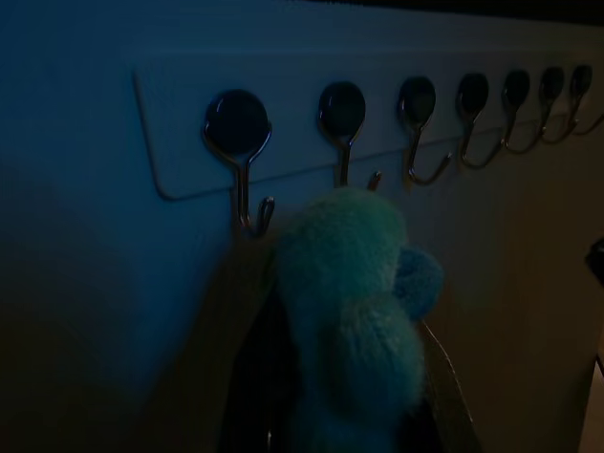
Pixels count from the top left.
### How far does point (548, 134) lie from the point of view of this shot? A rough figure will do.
24 centimeters

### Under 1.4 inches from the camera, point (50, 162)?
no

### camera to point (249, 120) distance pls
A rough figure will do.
11 centimeters

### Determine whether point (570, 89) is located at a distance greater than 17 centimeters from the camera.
yes

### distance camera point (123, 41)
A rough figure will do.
9 centimeters

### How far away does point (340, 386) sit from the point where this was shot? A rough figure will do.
6 centimeters

